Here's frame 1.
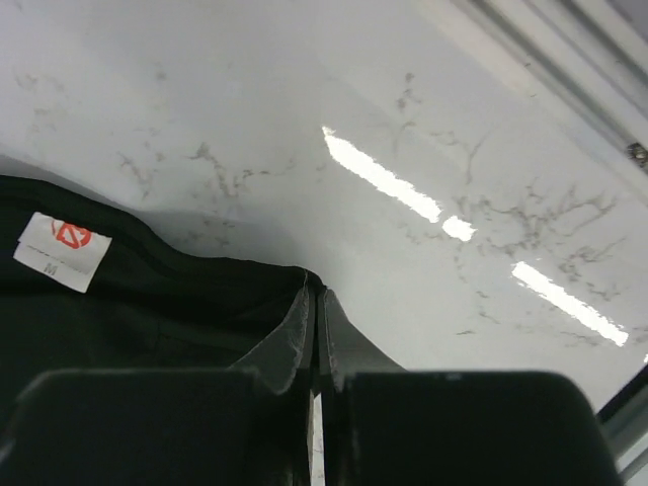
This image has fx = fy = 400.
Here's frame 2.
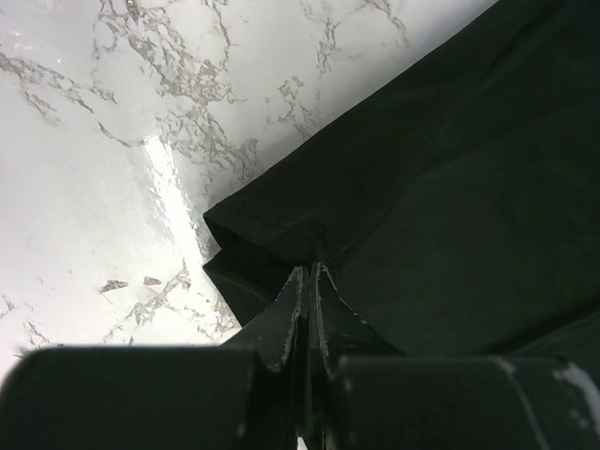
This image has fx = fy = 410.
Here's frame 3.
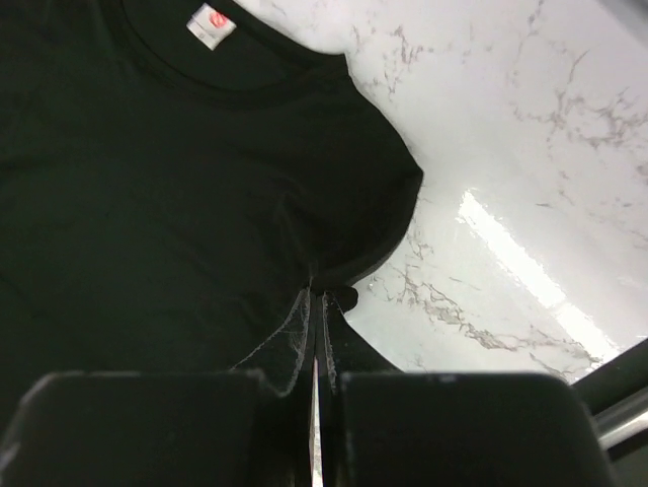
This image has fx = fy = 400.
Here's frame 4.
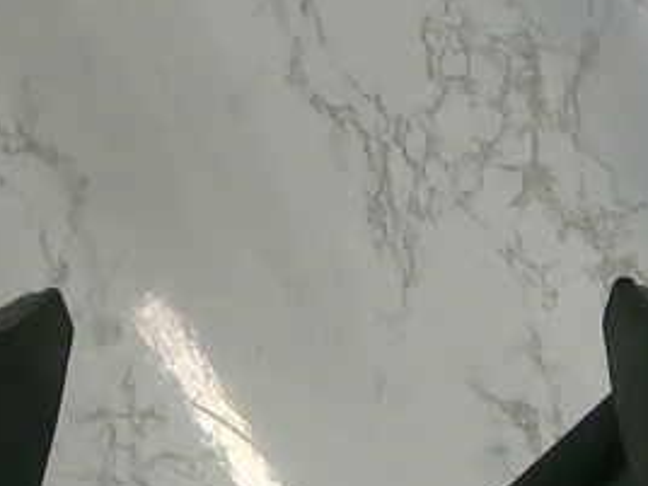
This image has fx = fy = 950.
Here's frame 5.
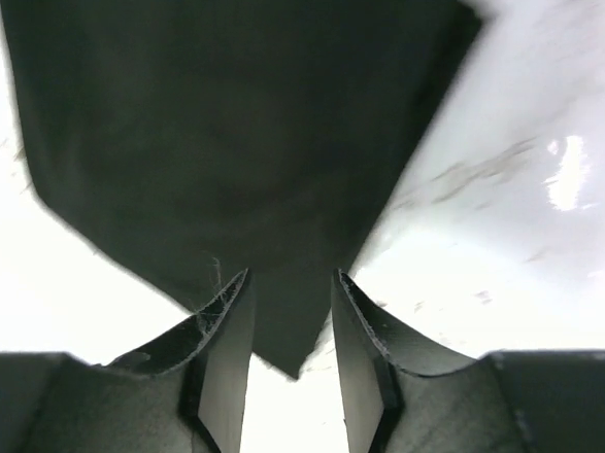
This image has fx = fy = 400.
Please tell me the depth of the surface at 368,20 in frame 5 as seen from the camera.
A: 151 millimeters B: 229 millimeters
A
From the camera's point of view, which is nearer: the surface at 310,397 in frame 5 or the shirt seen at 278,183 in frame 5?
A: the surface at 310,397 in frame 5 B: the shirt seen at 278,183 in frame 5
B
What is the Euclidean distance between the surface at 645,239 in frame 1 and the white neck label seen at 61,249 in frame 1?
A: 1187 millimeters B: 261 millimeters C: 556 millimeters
B
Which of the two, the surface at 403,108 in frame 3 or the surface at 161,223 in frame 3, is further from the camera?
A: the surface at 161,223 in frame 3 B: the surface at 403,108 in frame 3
A
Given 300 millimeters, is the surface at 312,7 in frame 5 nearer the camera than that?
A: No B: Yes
B
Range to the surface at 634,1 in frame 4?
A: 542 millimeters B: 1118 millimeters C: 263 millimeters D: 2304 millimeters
A
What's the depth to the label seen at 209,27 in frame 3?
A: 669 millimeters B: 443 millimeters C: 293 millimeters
C
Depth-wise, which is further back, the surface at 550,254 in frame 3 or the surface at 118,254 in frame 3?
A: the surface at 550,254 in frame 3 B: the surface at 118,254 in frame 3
B
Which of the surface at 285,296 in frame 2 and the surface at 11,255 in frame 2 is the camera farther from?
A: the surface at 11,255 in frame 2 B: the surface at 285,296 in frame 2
A
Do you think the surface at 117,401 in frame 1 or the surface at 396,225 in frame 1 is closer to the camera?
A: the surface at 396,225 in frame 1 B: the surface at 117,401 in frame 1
B
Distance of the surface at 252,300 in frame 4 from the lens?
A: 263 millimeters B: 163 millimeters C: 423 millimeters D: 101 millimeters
C
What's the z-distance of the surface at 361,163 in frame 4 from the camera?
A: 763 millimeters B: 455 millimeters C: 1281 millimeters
B
